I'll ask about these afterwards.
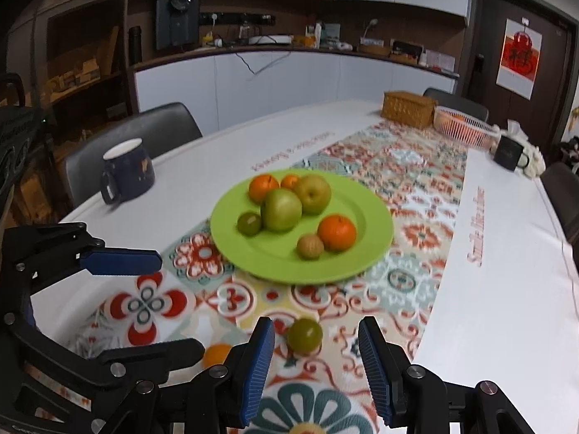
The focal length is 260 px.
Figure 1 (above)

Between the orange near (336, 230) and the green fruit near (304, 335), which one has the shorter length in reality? The green fruit.
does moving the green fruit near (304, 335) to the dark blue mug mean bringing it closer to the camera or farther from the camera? Farther.
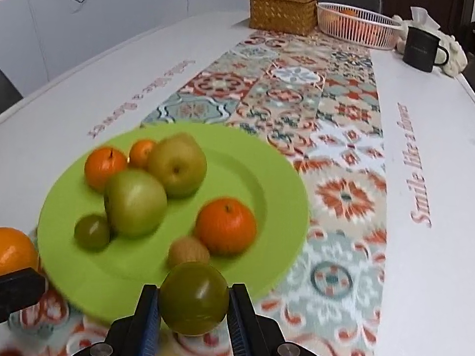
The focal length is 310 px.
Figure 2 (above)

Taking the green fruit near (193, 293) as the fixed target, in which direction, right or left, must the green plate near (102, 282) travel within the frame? Right.
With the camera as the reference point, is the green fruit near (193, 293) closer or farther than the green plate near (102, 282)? Closer.
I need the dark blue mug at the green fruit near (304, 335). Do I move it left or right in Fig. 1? Right.
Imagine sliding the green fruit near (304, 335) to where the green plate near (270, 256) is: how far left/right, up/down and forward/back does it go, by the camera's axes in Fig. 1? 3.8 centimetres left, 5.9 centimetres up, 7.1 centimetres forward.
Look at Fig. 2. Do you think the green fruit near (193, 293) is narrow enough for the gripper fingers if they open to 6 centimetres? Yes.
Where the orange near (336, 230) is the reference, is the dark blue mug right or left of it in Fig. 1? Left.
